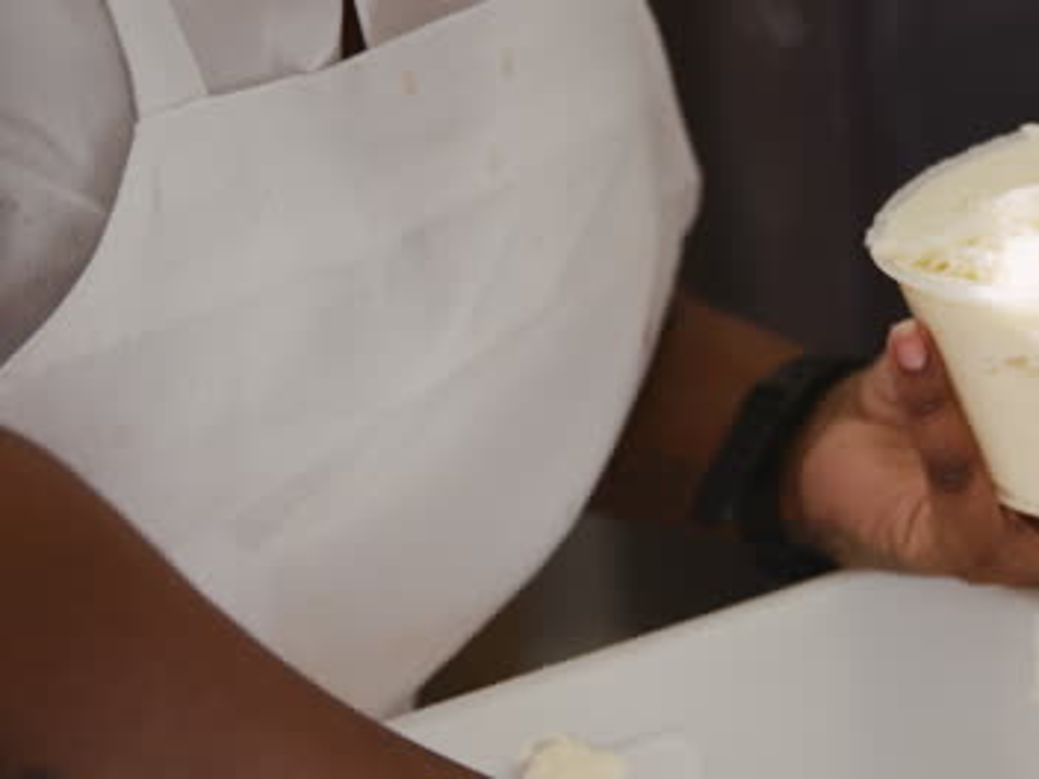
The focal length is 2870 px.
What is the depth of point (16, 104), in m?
0.676
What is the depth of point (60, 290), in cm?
69.5
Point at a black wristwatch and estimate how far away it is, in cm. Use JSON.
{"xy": [763, 464], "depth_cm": 84.8}
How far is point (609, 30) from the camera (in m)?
0.812
